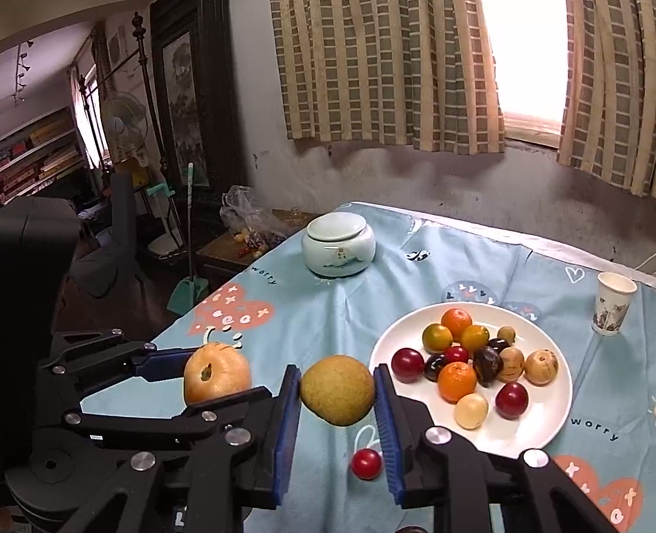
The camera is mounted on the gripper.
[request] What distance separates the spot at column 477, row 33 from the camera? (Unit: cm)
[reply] 71.6
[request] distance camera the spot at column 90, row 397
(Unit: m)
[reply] 0.390
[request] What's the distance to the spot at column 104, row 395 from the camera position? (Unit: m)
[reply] 0.395
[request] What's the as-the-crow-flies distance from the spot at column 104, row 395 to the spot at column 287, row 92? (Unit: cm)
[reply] 125.7
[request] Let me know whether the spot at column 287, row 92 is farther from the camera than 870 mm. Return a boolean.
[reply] True
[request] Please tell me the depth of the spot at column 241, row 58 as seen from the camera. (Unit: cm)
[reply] 135.1
